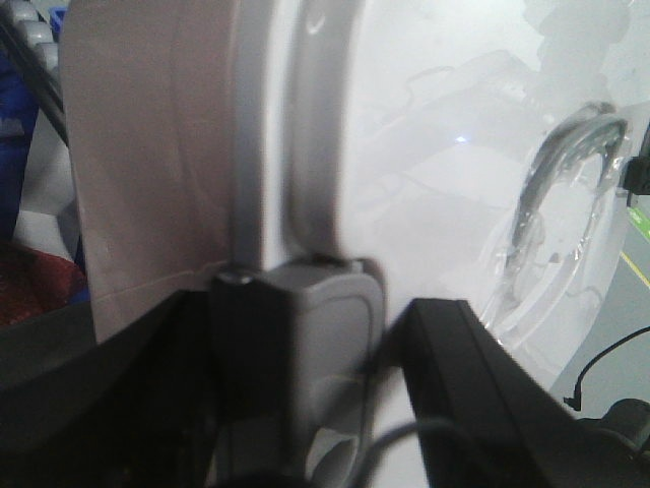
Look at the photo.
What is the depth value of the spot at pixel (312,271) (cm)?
Roughly 9.3 cm from the viewpoint.

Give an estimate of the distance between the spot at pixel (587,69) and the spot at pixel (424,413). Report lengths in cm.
approx 12.5 cm

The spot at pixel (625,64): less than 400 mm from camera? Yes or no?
yes

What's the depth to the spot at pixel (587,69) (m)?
The spot at pixel (587,69) sits about 0.158 m away.

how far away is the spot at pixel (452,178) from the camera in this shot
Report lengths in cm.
11.7 cm or so.

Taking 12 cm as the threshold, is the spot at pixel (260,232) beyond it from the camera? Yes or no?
no

